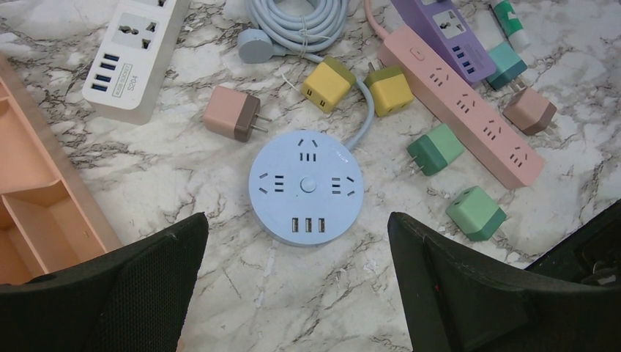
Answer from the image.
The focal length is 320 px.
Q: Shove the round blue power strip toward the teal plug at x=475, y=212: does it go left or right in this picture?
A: right
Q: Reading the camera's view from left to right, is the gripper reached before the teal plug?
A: yes
